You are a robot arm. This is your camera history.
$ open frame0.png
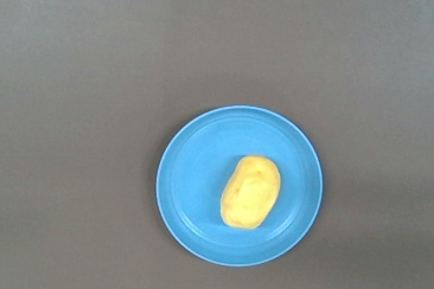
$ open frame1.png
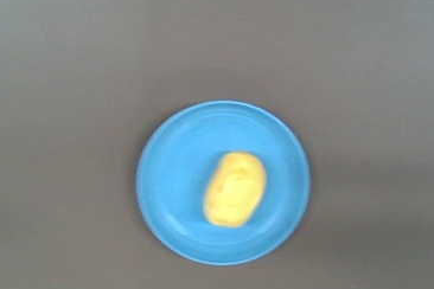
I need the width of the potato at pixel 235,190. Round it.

0.06 meters.

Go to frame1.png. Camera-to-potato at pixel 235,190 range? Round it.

0.51 meters.

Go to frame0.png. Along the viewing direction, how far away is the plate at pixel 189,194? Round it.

0.57 meters.

